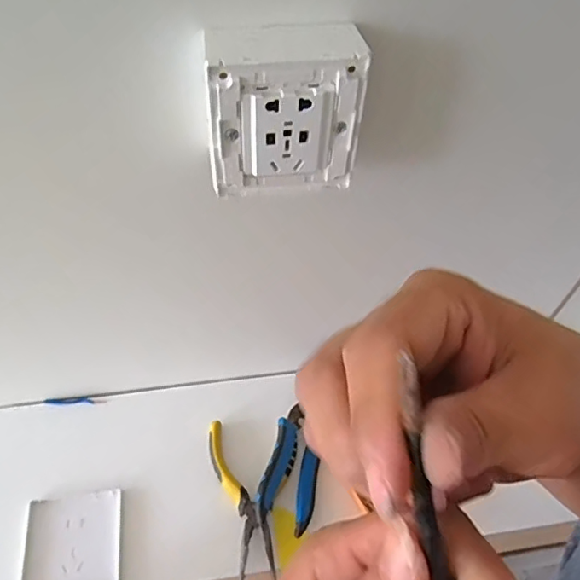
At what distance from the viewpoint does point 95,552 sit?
500mm

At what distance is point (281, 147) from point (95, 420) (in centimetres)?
39.9

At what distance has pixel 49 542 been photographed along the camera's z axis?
0.505 m

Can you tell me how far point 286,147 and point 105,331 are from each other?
0.435 metres

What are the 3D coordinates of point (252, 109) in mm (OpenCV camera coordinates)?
(-19, -94, 283)

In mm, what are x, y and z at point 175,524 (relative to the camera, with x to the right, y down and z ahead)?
(-111, 227, 523)

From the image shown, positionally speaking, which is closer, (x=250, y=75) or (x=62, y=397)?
(x=250, y=75)

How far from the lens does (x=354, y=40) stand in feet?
0.917

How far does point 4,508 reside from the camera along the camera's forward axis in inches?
20.34

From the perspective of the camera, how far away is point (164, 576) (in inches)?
19.47

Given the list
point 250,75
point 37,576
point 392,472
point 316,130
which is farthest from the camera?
point 37,576

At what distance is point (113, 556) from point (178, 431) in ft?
0.427

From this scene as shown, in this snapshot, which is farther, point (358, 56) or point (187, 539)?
point (187, 539)

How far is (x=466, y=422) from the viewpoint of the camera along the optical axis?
15.1 cm

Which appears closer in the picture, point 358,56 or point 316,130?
point 358,56

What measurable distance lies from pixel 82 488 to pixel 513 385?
48.2 cm

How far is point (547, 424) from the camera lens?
0.549 ft

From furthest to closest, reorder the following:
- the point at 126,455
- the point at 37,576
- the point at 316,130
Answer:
the point at 126,455
the point at 37,576
the point at 316,130

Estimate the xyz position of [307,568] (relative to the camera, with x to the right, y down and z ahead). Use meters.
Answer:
(0.006, 0.092, 0.178)

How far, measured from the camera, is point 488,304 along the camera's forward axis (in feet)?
0.610

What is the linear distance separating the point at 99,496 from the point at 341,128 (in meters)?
0.426

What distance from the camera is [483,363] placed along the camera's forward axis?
180 millimetres

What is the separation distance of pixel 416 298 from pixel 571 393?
6.0 centimetres
